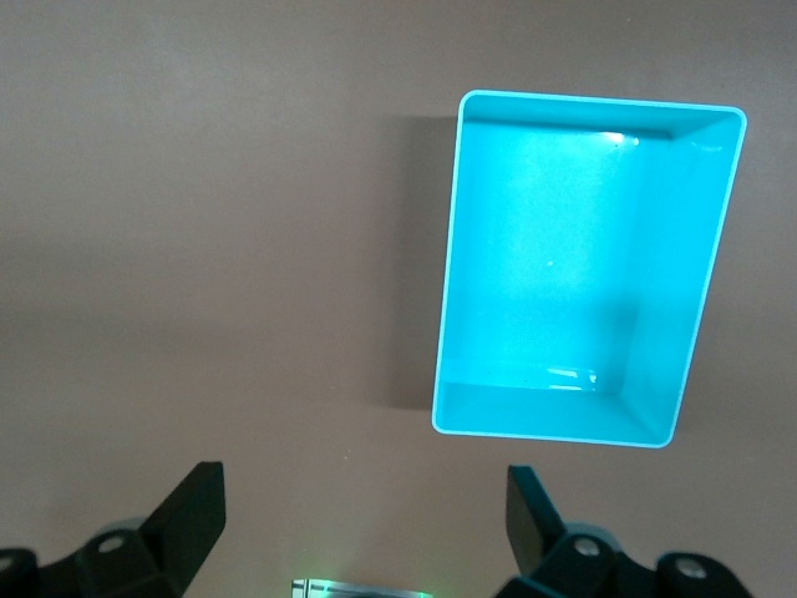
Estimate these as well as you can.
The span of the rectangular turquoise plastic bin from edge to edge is 25 cm.
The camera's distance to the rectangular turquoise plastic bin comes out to 51 cm.
